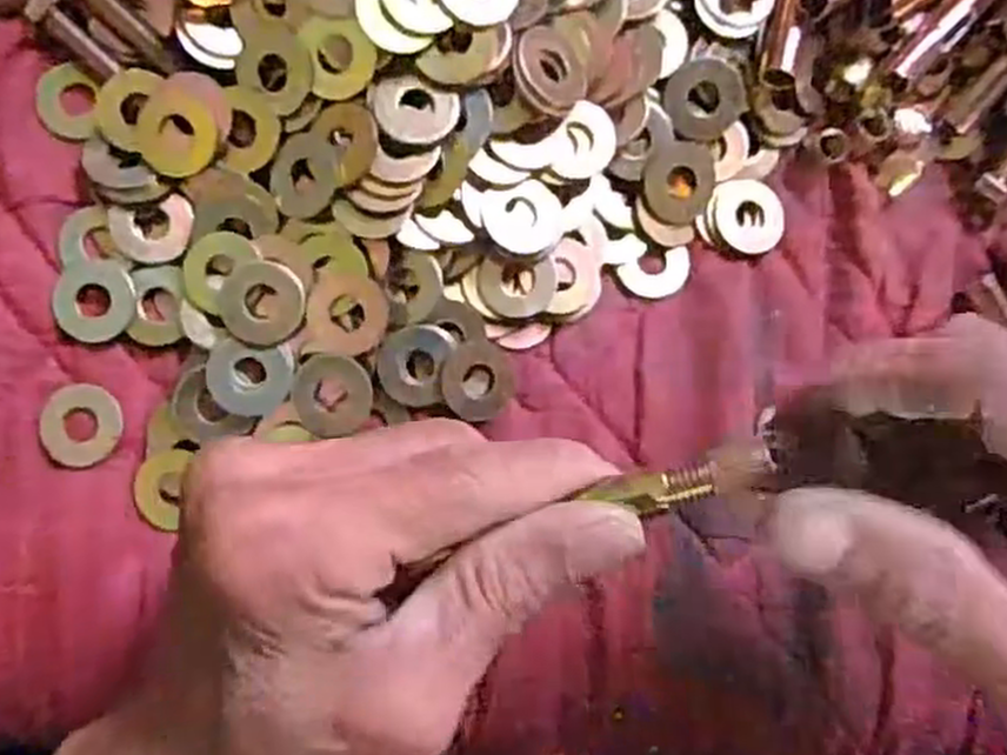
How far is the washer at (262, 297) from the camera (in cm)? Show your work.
Opposite edges: (217, 302), (306, 302)
Physical size ≈ 2.6 cm
Size in the image = 306 - 217 = 89 px
Focal length ≈ 940 px
Depth = focal length · physical size / size in the image = 940 · 2.6 / 89 = 27.5 cm
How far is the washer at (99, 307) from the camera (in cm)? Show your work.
Opposite edges: (94, 259), (94, 345)
Physical size ≈ 2.6 cm
Size in the image = 345 - 259 = 86 px
Depth = focal length · physical size / size in the image = 940 · 2.6 / 86 = 28.4 cm
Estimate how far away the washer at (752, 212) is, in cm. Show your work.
Opposite edges: (748, 178), (748, 256)
Physical size ≈ 2.6 cm
Size in the image = 256 - 178 = 78 px
Depth = focal length · physical size / size in the image = 940 · 2.6 / 78 = 31.3 cm
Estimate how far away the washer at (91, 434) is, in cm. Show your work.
Opposite edges: (81, 383), (81, 469)
Physical size ≈ 2.6 cm
Size in the image = 469 - 383 = 86 px
Depth = focal length · physical size / size in the image = 940 · 2.6 / 86 = 28.4 cm
